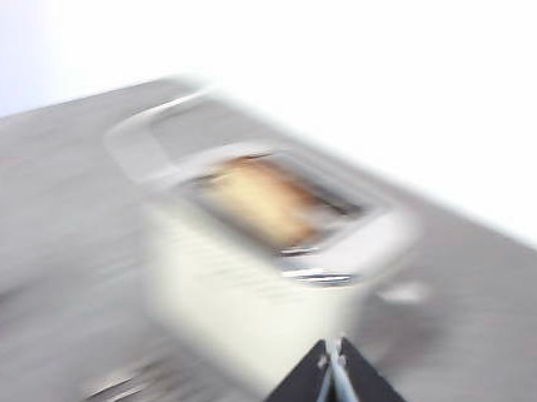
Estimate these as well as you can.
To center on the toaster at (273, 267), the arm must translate left.
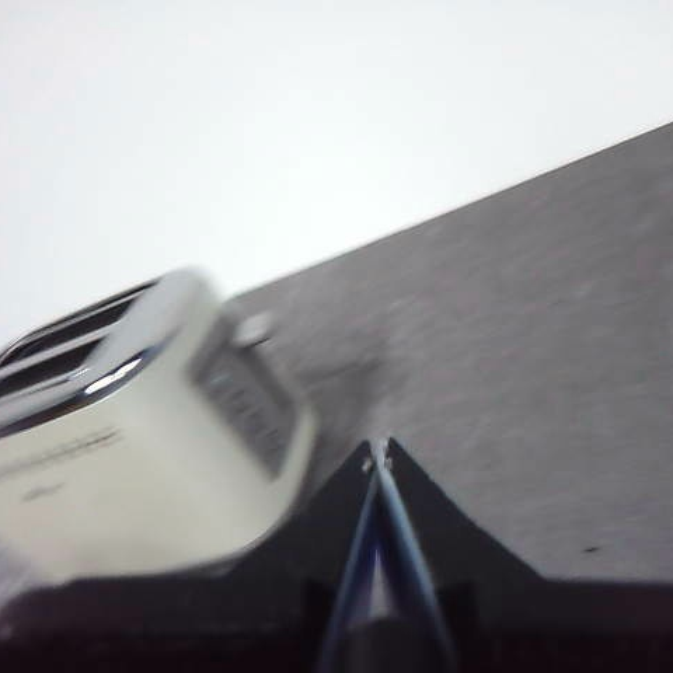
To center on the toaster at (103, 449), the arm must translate left.
